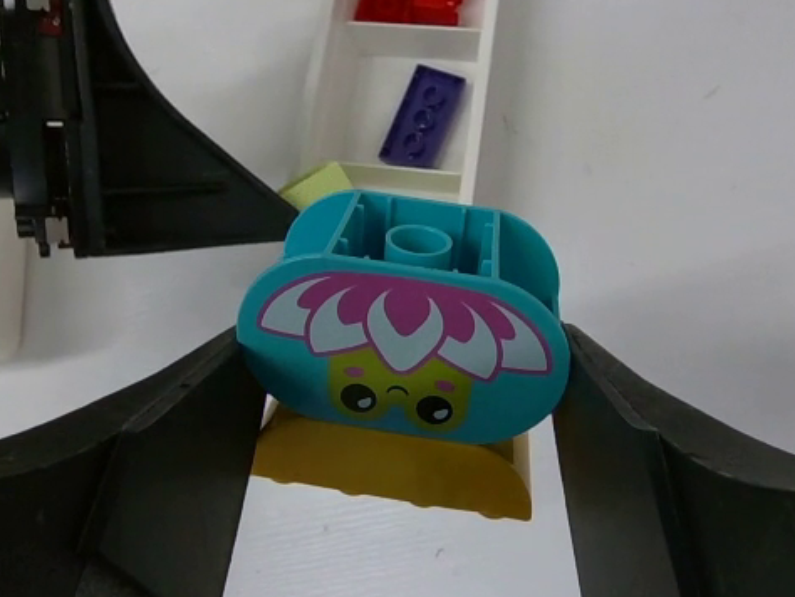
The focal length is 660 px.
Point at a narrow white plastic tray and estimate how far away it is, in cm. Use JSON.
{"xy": [487, 42], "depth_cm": 34.6}
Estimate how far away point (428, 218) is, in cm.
15.0
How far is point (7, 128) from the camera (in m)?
0.22
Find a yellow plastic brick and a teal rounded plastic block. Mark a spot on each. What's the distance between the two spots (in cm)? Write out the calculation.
Yellow plastic brick: pixel (384, 475), depth ≈ 13.6 cm
Teal rounded plastic block: pixel (401, 311), depth ≈ 11.7 cm
Offset in the image plane ≈ 3.6 cm
Depth offset = 13.6 − 11.7 = 1.9 cm
Total distance = √(offset in the image plane² + depth offset²) = √(3.6² + 1.9²) = 4.1 cm
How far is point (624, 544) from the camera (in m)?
0.09
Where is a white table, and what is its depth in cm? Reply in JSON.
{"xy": [686, 193], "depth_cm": 38.1}
